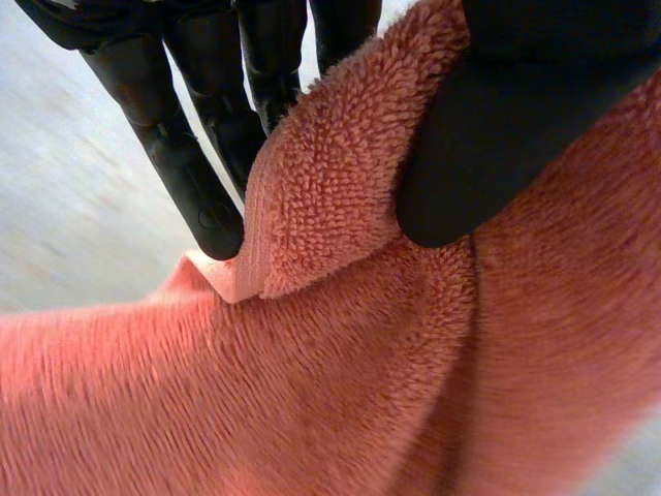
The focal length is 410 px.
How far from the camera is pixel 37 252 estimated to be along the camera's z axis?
585mm

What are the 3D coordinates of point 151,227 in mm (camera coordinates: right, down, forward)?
(-274, -36, 613)

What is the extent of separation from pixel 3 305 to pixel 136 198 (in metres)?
0.228

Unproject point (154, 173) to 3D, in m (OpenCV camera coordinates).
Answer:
(-0.287, -0.127, 0.654)

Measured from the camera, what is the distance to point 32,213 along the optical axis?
610 mm

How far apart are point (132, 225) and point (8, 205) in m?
0.194

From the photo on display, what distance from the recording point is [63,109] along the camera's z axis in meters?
0.696

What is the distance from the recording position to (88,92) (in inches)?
28.13

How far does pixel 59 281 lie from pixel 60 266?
2.4 centimetres

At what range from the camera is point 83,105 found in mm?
701

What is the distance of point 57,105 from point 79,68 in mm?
91

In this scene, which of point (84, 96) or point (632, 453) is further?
point (84, 96)

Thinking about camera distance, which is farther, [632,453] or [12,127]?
[12,127]

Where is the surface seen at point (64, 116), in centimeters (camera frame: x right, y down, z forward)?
(-45.7, -23.2, 68.7)

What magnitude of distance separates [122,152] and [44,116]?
0.528ft

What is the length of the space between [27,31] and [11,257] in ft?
1.561

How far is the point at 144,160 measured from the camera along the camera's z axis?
26.00 inches

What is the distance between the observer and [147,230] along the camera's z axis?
611 mm

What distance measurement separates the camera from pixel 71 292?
0.564 meters

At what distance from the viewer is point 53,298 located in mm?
559

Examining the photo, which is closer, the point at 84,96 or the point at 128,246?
the point at 128,246
